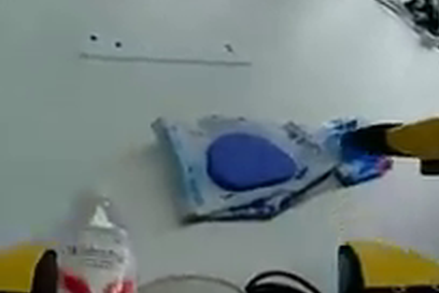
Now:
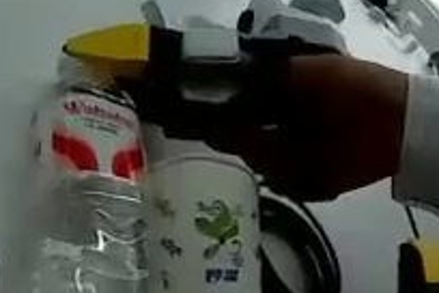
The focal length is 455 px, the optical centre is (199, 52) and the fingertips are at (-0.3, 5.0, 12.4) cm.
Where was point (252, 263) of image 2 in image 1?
out of view
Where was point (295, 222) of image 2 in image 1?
out of view
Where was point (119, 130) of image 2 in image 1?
[111, 265]
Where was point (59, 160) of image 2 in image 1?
[64, 289]
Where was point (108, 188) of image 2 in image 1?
out of view
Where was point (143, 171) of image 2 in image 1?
out of view
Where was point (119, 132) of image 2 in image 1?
[111, 267]
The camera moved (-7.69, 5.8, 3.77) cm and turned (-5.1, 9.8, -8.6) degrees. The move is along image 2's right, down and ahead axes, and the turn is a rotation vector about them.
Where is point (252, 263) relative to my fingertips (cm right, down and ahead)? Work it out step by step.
Match in image 1: out of view, so can't triangulate
Depth by eye: about 20.4 cm
Right of the camera: about 2.6 cm
Down from the camera: about 10.3 cm
Offset = (right, down, depth) - fingertips = (2.6, 10.3, 20.4) - (-0.3, 5.0, 12.4) = (2.9, 5.3, 8.0) cm
Between the fingers? no
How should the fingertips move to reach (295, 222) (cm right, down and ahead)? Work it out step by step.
Match in image 1: out of view, so can't triangulate
Depth by eye: about 32.8 cm
Right of the camera: about 7.4 cm
Down from the camera: about 13.1 cm
Offset = (right, down, depth) - fingertips = (7.4, 13.1, 32.8) - (-0.3, 5.0, 12.4) = (7.7, 8.1, 20.4) cm
Between the fingers? no
